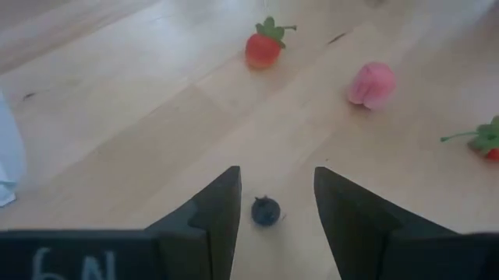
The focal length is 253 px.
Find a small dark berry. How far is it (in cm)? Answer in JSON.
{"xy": [265, 210], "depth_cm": 13.8}
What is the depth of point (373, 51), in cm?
21.2
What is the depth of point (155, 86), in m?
0.17
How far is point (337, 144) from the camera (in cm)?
16.4
